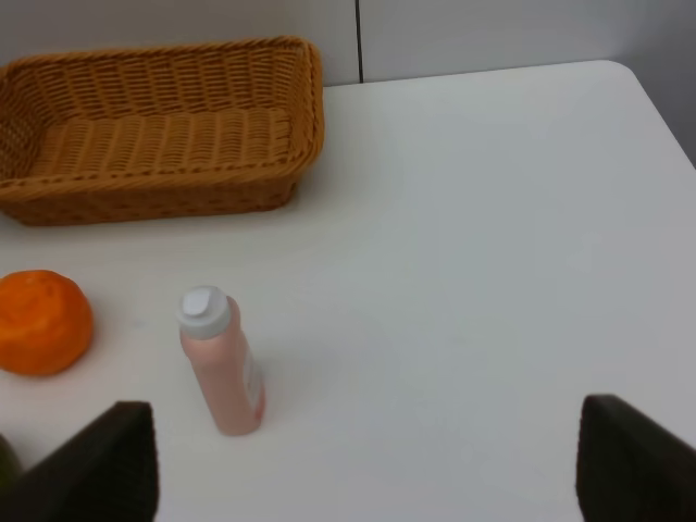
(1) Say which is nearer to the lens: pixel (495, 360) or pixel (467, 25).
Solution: Pixel (495, 360)
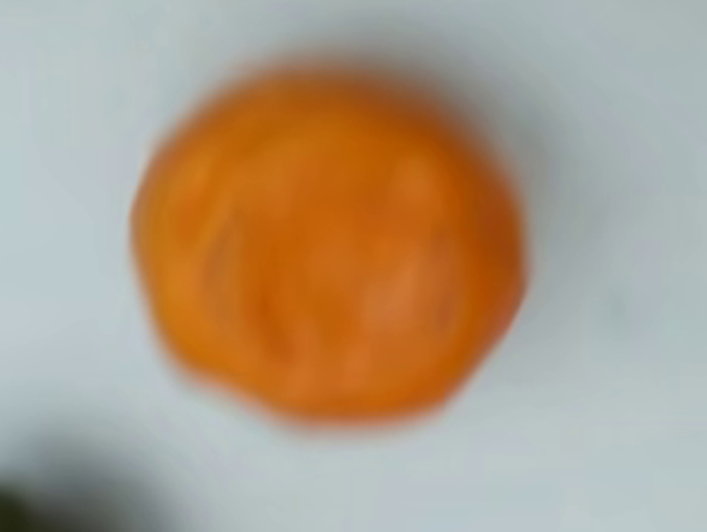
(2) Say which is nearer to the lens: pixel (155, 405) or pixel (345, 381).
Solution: Pixel (345, 381)
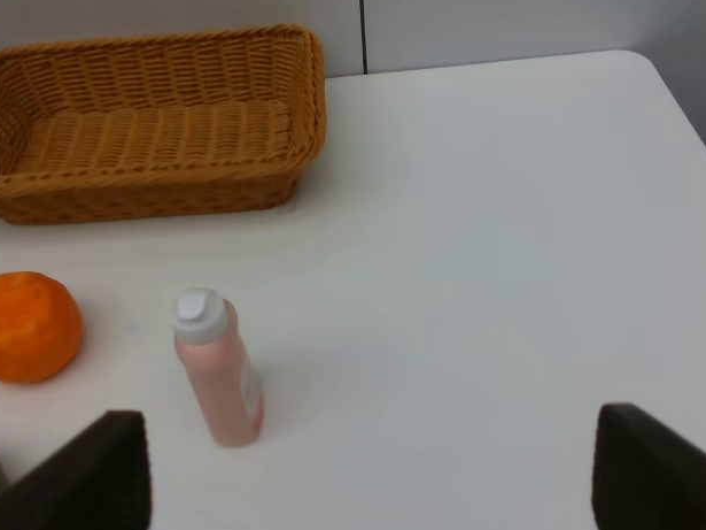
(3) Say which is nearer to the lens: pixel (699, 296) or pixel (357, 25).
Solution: Pixel (699, 296)
